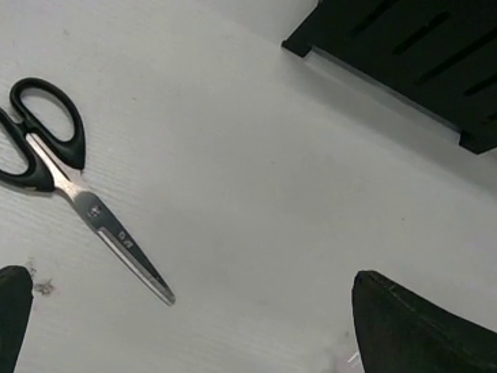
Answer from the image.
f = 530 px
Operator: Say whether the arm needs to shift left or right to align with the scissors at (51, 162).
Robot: left
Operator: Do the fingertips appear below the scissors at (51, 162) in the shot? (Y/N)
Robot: Y
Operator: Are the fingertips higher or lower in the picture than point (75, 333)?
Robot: higher
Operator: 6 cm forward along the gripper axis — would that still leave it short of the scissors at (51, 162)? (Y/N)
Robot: Y
